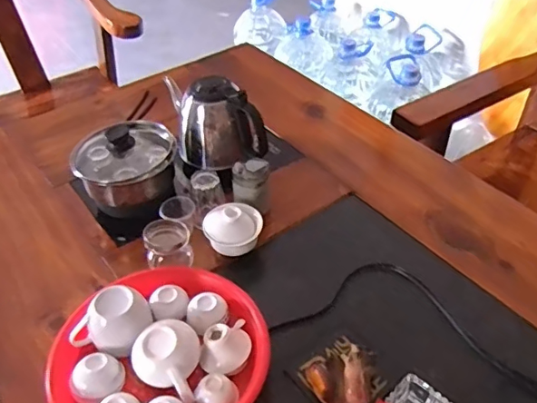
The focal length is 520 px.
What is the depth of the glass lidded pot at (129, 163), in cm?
83.7
